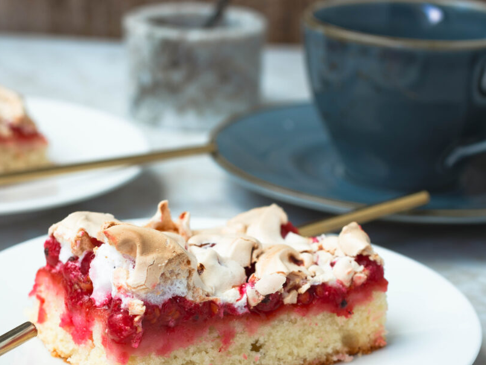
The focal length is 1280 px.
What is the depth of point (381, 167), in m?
0.53
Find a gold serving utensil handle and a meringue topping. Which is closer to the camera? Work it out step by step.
Gold serving utensil handle: at (86, 166), depth ~ 53.6 cm
Meringue topping: at (211, 258), depth ~ 39.0 cm
Depths: 39.0 < 53.6
Closer: meringue topping
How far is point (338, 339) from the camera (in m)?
0.41
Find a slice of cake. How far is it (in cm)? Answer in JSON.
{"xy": [204, 301], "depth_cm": 38.3}
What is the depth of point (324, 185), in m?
0.54
